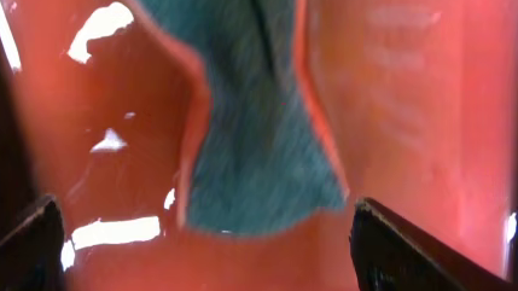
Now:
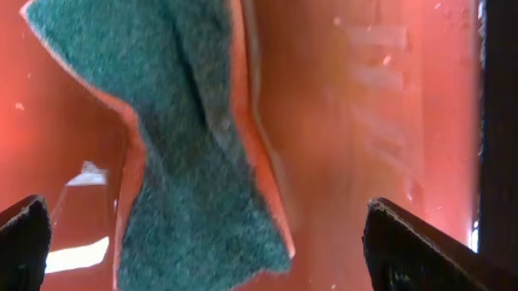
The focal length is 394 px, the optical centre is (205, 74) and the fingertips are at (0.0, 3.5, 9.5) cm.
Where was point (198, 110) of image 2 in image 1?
[267, 56]
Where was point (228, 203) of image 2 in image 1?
[291, 144]
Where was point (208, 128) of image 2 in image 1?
[275, 73]
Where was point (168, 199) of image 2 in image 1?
[240, 136]
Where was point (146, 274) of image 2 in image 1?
[216, 207]
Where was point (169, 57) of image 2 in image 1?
[244, 4]
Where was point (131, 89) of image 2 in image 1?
[207, 35]
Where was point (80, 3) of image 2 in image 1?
out of view
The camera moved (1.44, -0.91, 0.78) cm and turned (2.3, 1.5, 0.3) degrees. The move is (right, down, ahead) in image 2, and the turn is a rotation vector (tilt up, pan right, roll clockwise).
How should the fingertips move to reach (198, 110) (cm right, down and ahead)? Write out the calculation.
In image 1: (267, 56)
Lens distortion: small
With the camera's turn undone = (267, 56) rotated by (-2.3, -1.5, -0.3) degrees = (256, 72)
Disparity in x = 256 - 198 = 58 px
Pixels from centre = 256 - 205 = 51 px
Depth = (focal length * move right - pixels from centre * move ahead) / disparity = (394 * 1.44 - 51 * 0.78) / 58 = (567.36 - 39.78) / 58 = 527.58 / 58 = 9.1 cm
Right of the camera = (x - centre x) * depth / focal length = (198 - 205) * 9.1 / 394 = -0.2 cm
Down from the camera = (y - centre y) * depth / focal length = (110 - 74) * 9.1 / 394 = 0.8 cm
Offset = (right, down, depth) - fingertips = (-0.2, 0.8, 9.1) - (0.0, 3.5, 9.5) = (-0.2, -2.7, -0.4) cm
Between the fingers? no
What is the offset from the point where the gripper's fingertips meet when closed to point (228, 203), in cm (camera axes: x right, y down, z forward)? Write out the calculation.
In image 1: (291, 144)
Lens distortion: small
With the camera's turn undone = (291, 144) rotated by (-2.3, -1.5, -0.3) degrees = (281, 160)
Disparity in x = 281 - 228 = 53 px
Pixels from centre = 281 - 205 = 76 px
Depth = (focal length * move right - pixels from centre * move ahead) / disparity = (394 * 1.44 - 76 * 0.78) / 53 = (567.36 - 59.28) / 53 = 508.08 / 53 = 9.6 cm
Right of the camera = (x - centre x) * depth / focal length = (228 - 205) * 9.6 / 394 = 0.6 cm
Down from the camera = (y - centre y) * depth / focal length = (203 - 74) * 9.6 / 394 = 3.1 cm
Offset = (right, down, depth) - fingertips = (0.6, 3.1, 9.6) - (0.0, 3.5, 9.5) = (0.6, -0.4, 0.1) cm
Between the fingers? yes
